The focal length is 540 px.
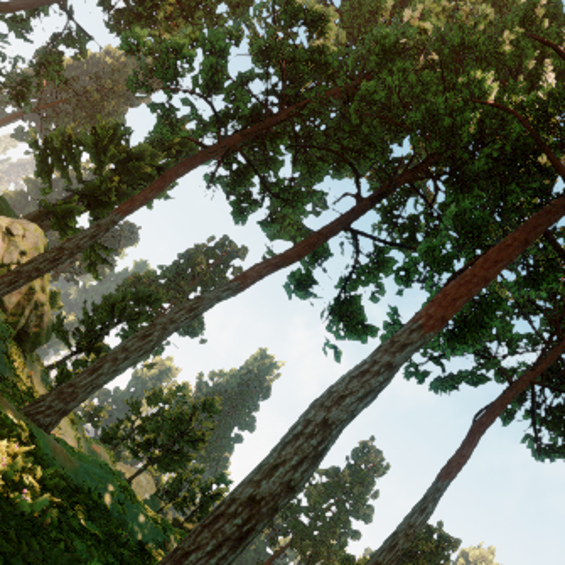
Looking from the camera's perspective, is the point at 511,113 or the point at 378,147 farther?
the point at 378,147

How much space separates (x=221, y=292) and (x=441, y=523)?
152 ft

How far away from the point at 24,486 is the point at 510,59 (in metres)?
21.5

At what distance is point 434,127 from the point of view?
18.6 metres

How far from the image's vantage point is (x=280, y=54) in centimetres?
2125

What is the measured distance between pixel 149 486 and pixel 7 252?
1349 inches

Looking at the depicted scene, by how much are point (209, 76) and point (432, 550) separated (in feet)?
160

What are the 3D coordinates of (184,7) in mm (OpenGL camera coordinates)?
(-6119, 17123, -35929)

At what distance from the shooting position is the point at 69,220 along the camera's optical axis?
27.5 metres

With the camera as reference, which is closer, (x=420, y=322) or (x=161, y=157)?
(x=420, y=322)

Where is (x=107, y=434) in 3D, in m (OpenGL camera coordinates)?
(-13.06, -11.48, -39.78)

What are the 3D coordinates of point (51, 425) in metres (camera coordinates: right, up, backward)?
(-6.44, -4.06, -14.96)

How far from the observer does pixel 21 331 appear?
25.7m

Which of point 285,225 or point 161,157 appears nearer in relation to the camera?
point 161,157

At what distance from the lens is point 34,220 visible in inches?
1163

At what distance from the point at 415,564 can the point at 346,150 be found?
140 feet

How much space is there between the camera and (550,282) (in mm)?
14779

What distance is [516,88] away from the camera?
19.9m

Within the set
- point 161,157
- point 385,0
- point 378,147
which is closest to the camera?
point 378,147

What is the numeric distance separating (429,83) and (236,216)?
9030 mm

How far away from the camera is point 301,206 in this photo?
21.8 m

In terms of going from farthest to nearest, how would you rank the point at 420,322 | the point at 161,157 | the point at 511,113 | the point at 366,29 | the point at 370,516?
the point at 370,516 > the point at 366,29 > the point at 161,157 > the point at 511,113 > the point at 420,322

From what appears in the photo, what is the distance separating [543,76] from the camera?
797 inches
